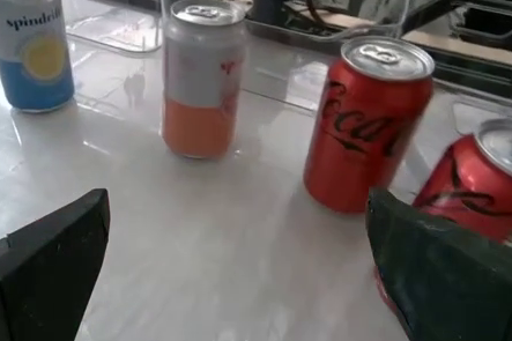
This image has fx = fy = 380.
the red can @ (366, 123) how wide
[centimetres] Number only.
6.2

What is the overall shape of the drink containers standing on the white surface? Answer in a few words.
Upright cylinders

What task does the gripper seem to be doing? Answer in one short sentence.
It seems to be picking up or arranging drinks on a white surface.

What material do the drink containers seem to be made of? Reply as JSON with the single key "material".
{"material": "metal"}

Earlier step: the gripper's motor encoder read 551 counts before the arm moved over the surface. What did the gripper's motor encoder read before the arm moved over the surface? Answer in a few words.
551 counts

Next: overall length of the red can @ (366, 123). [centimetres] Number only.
12.9

